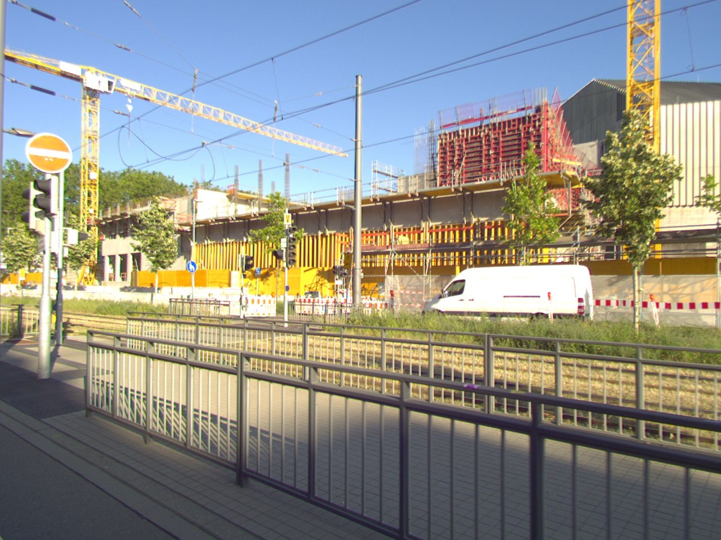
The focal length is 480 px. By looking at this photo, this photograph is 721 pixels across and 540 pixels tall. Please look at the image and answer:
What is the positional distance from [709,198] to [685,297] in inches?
204

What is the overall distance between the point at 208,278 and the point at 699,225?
29566 mm

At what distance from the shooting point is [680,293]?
21763 mm

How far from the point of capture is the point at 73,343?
10.9 m

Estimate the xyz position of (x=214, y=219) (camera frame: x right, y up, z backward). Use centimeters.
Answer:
(-1370, 465, -4447)

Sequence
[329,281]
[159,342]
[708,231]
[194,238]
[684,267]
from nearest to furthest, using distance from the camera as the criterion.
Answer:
[159,342]
[708,231]
[684,267]
[329,281]
[194,238]

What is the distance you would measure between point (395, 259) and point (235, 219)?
725 inches

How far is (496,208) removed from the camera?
97.2ft

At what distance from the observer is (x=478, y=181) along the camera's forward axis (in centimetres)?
2843

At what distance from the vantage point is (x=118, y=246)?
211 feet

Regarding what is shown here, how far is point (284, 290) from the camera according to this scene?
115 ft

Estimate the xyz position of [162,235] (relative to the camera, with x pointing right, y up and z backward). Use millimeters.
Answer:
(-11107, 1876, -26494)

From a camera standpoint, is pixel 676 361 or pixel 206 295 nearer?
pixel 676 361

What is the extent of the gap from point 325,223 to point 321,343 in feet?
85.6

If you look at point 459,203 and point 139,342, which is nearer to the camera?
point 139,342

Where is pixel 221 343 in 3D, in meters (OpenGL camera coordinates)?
(-3.52, -1.82, -12.03)

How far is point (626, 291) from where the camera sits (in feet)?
75.8

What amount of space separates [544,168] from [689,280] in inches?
377

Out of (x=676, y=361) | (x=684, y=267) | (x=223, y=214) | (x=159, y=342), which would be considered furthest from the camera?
(x=223, y=214)

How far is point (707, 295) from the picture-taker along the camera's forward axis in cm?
2123

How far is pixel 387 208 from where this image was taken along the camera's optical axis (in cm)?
3456

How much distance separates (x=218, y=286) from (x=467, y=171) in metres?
17.0

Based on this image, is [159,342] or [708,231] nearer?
[159,342]
